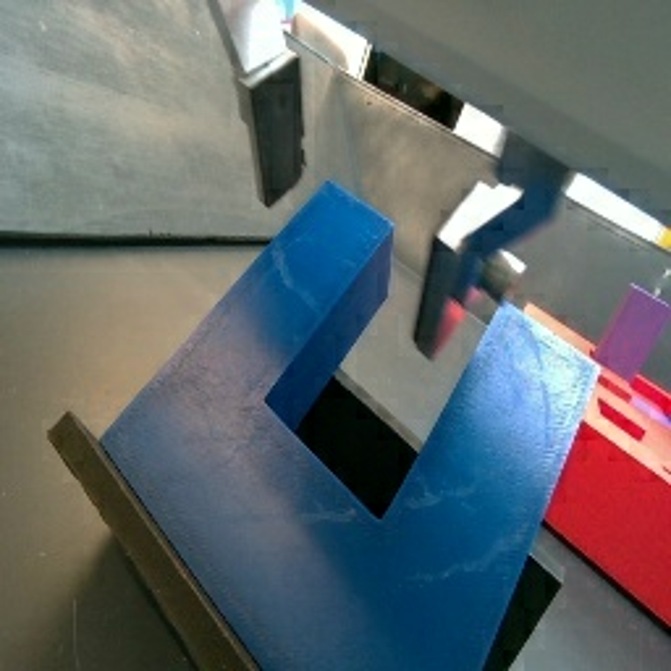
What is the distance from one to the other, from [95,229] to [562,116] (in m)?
0.252

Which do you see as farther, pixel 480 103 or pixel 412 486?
pixel 412 486

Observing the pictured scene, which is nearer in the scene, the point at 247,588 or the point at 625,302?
the point at 247,588

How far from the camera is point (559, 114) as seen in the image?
3.58 inches

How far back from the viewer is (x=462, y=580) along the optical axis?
127 mm

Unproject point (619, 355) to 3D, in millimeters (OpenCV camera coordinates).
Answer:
(248, 13, 345)

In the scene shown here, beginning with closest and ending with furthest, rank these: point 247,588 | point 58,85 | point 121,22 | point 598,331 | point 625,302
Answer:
1. point 247,588
2. point 58,85
3. point 121,22
4. point 625,302
5. point 598,331

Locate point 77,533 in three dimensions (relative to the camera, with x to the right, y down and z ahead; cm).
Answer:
(-7.7, 4.6, 12.4)

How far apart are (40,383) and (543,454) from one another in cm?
19.2

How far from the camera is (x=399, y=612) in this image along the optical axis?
12.4 cm

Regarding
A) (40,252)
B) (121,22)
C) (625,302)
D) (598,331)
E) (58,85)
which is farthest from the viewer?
(598,331)

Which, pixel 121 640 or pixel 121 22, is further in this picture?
pixel 121 22

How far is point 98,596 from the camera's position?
11.4cm

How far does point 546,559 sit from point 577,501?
0.124 meters

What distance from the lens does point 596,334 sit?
471 mm

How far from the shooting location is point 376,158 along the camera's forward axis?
58.5cm

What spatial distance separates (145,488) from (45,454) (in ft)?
0.116

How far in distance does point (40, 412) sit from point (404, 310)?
334 mm

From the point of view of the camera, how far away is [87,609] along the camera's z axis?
111mm

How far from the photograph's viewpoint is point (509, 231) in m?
0.137

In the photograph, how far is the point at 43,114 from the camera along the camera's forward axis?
0.238 m

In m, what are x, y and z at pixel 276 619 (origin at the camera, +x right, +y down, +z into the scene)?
(-0.016, 0.064, 0.122)

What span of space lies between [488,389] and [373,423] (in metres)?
0.049
